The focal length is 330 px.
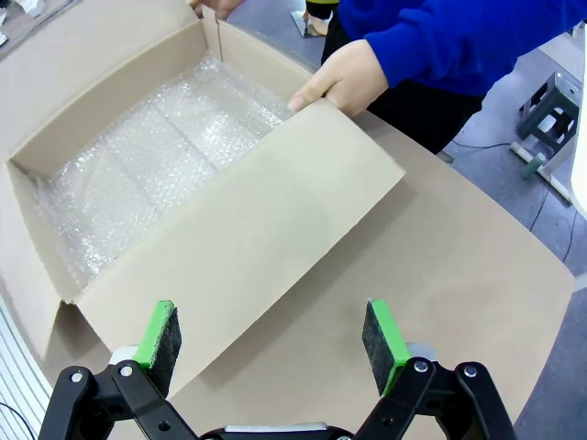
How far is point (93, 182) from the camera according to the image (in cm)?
41.3

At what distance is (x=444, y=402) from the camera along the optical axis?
88mm

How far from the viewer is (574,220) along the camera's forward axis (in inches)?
54.70

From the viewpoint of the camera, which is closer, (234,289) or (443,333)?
(234,289)

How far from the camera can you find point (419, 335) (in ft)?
1.14

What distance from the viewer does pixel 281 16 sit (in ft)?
6.61

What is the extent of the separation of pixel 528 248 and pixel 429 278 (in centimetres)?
17.7

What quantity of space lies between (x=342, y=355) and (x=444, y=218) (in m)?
0.22

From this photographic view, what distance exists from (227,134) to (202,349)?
0.29 meters

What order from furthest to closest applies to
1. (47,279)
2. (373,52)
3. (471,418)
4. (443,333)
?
(443,333)
(373,52)
(47,279)
(471,418)

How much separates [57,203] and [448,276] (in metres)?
0.53

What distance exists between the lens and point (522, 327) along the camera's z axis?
348mm

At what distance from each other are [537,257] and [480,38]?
0.31 m

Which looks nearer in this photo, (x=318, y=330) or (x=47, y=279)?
(x=47, y=279)

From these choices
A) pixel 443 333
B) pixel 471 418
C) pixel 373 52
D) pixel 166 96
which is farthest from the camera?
pixel 166 96

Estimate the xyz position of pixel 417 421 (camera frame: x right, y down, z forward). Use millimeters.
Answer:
(138, 217, 308)

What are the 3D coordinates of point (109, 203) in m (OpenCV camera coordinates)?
(-0.250, -0.033, 0.401)

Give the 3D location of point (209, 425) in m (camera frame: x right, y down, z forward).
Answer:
(-0.092, 0.216, 0.307)

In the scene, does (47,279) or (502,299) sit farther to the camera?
(502,299)

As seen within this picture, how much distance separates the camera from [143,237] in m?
0.28

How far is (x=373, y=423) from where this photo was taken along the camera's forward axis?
70 millimetres

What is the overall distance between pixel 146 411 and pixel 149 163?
416 mm

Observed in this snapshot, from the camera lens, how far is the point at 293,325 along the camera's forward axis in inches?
13.87
